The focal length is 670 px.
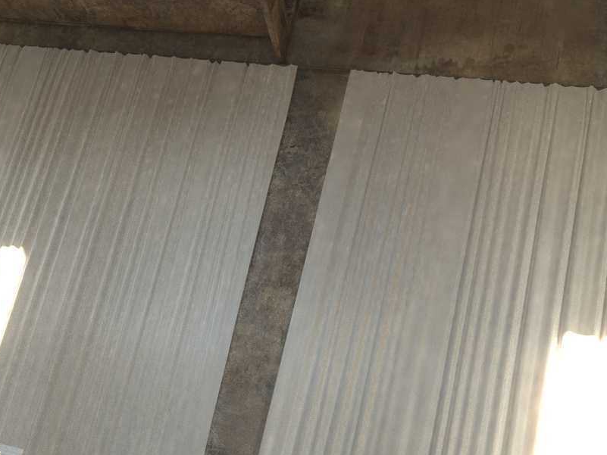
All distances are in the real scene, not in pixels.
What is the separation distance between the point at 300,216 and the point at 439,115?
9.52 feet

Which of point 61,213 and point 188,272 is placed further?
point 61,213

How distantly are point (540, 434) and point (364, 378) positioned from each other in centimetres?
271

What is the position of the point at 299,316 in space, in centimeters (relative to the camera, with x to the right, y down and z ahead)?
(-6, 144, 1080)

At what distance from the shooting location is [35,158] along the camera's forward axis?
1296 centimetres

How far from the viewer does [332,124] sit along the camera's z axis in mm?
12398

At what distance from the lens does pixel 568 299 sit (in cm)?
1022

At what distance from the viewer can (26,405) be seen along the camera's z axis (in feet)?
35.7

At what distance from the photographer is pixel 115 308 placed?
1138 centimetres

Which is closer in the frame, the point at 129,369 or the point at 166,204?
the point at 129,369

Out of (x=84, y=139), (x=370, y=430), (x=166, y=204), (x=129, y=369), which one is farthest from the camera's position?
(x=84, y=139)

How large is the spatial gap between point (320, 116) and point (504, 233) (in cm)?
390

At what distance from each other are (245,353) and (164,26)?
6848 millimetres

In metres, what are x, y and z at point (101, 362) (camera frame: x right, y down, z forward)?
(-3.42, 2.26, 10.98)

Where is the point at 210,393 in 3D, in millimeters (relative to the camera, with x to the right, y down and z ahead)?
(-1511, 2667, 10500)

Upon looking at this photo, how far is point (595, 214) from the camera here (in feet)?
35.3

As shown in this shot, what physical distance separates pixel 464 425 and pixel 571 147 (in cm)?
490

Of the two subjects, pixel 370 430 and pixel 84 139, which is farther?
pixel 84 139

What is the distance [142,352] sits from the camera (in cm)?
1095

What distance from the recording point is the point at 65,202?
12.4m

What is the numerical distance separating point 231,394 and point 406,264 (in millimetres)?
3551

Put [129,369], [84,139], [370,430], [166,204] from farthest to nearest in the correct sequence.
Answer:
[84,139], [166,204], [129,369], [370,430]

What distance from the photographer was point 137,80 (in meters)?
13.3
